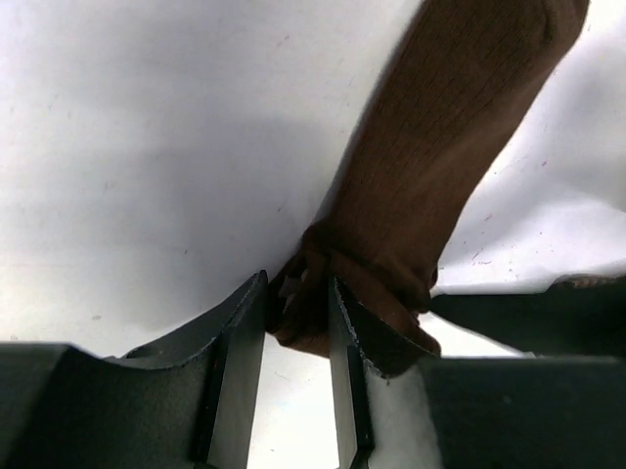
Depth to point (594, 228), please. Give it in millimeters. Reply in plain English.
=> The image puts point (594, 228) at a depth of 299 millimeters.
Is the separation between point (179, 41) and the camera under 70 millimeters?
=> No.
Please report the distance between the lens and point (587, 423). Give it in millimeters. Reply in plain English.
=> The distance between the lens and point (587, 423) is 30 millimeters.
Point (205, 435) nearer to the lens than point (271, 345)?
=> Yes.
quick check: point (42, 28) or point (312, 234) closer to cam? Reply in plain English.
=> In the comparison between point (42, 28) and point (312, 234), the closer to the camera is point (42, 28).
How far is point (42, 28) located from point (594, 228)? Give it in millimeters. Reply in plain English.
=> The direct distance between point (42, 28) and point (594, 228) works out to 358 millimeters.
